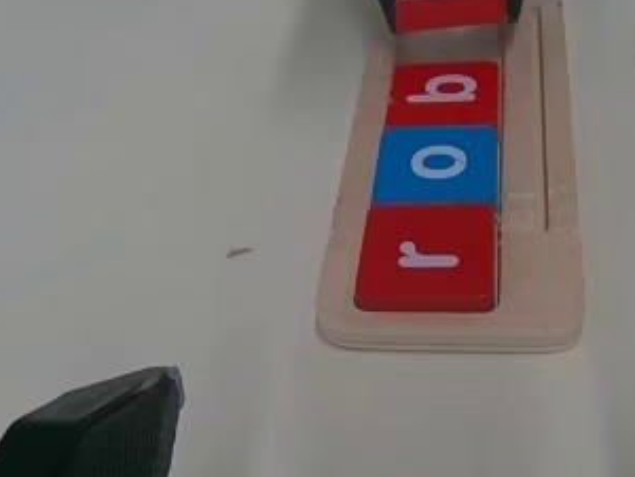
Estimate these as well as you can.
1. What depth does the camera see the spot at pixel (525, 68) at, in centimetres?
Its depth is about 24.8 centimetres.
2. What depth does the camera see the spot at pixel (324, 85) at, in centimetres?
Its depth is about 26.4 centimetres.
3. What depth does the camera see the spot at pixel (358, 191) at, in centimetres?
Its depth is about 22.3 centimetres.
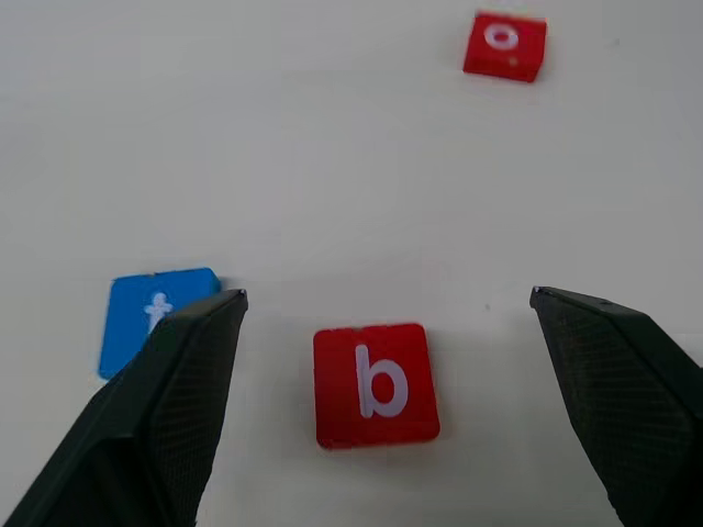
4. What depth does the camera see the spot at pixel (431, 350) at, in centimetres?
Its depth is about 12.6 centimetres.
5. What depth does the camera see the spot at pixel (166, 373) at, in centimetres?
Its depth is about 6.4 centimetres.
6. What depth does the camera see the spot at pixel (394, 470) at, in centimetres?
Its depth is about 11.0 centimetres.
